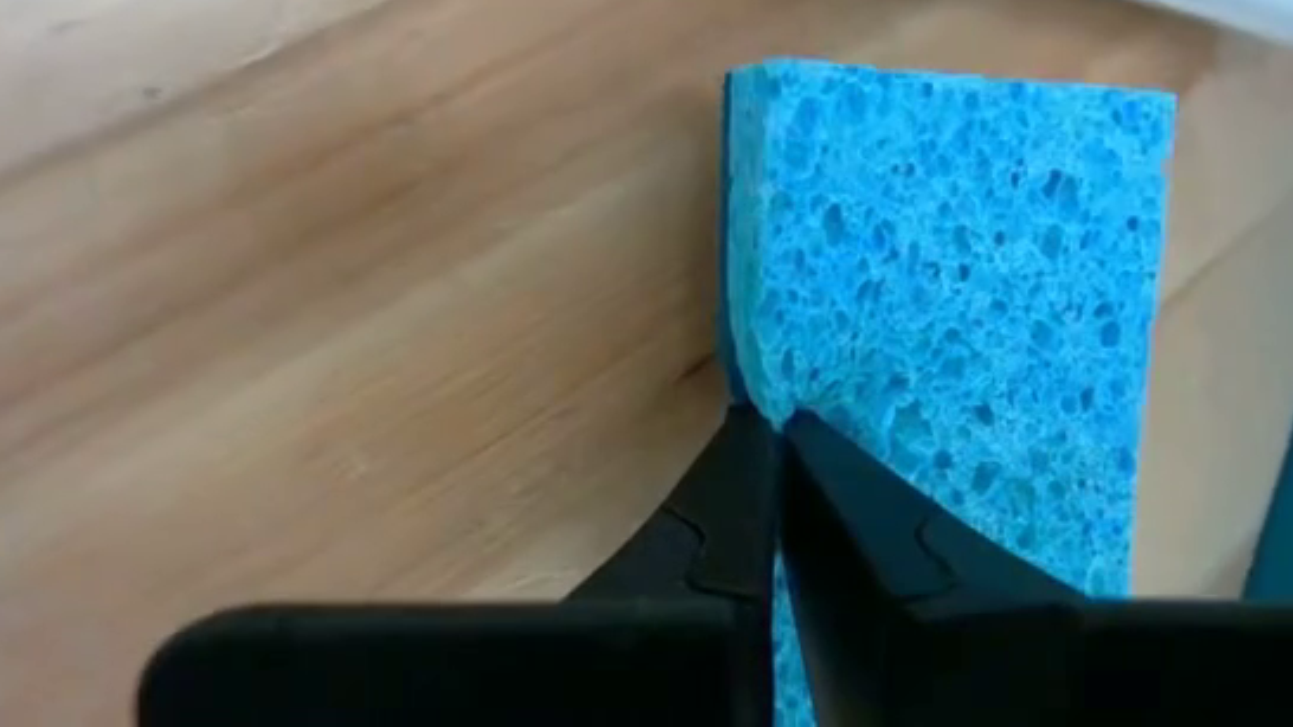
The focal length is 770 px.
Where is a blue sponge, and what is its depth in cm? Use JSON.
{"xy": [946, 197], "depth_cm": 10.0}
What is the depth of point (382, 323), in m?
0.10
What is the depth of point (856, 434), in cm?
10.0
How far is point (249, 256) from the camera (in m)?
0.09
